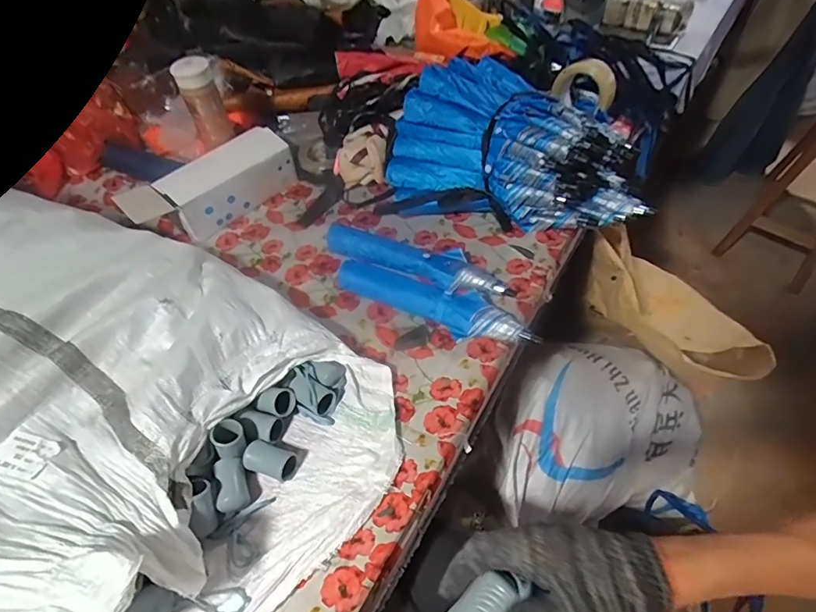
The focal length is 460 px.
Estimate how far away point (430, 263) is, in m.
0.754
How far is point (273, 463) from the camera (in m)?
0.574
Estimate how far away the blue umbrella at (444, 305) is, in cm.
72.3
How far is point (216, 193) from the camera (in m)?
0.827
